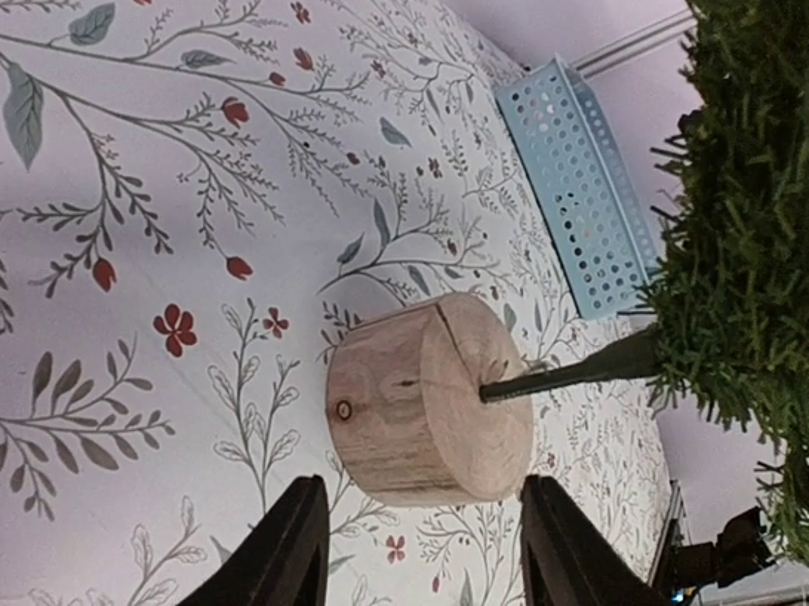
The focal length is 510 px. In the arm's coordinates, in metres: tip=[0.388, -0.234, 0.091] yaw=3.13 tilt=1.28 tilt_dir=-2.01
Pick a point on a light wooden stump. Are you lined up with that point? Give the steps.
Light wooden stump: pixel (428, 399)
Where the gripper would land if it went straight down: (199, 501)
Error right in the image ≈ 0.057 m
Error up in the image ≈ 0.045 m
Image right, in the arm's axes = (cos(yaw), sin(yaw)) = (cos(3.13), sin(3.13)) = (-1.000, 0.012)
Image up, in the arm's axes = (-sin(yaw), cos(yaw)) = (-0.012, -1.000)
Move = error right * image right + error up * image up = 0.057 * (-1.000, 0.012) + 0.045 * (-0.012, -1.000) = (-0.058, -0.044) m
Target = tip + move = (0.388, -0.234) + (-0.058, -0.044) = (0.330, -0.278) m
Distance to move = sqrt((-0.058)^2 + (-0.044)^2) = 0.073 m
Lined up (within 0.02 m)? 0.073 >= 0.02, so no
